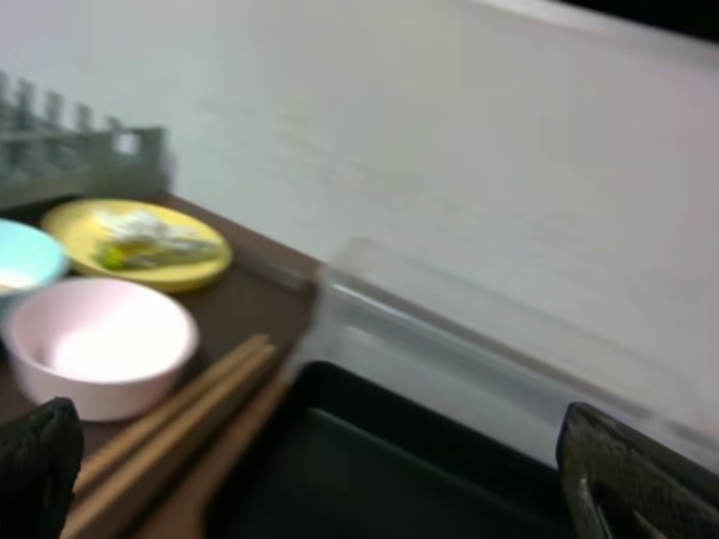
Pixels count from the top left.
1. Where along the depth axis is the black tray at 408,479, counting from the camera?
About 14.2 in from the camera.
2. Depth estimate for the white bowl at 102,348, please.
Depth: 13.9 in.
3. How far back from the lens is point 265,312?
19.4 in or so.
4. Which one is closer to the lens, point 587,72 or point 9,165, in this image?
Point 9,165 sits closer.
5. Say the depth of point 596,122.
Roughly 21.0 in from the viewpoint.
